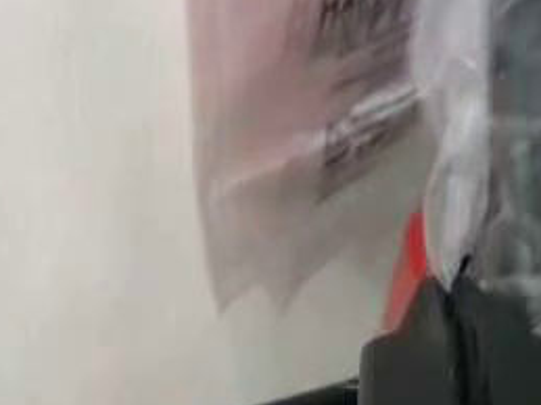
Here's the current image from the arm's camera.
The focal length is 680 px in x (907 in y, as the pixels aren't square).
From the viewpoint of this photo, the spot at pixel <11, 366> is forty-nine centimetres away.
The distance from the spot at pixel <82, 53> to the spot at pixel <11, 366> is eighteen centimetres.
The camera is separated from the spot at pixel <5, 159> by forty-three centimetres.
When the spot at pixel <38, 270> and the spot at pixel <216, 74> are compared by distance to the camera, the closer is the spot at pixel <216, 74>.
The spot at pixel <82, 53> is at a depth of forty-one centimetres.
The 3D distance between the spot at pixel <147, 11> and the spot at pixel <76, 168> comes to nine centimetres.
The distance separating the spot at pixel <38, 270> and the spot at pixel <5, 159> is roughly six centimetres.
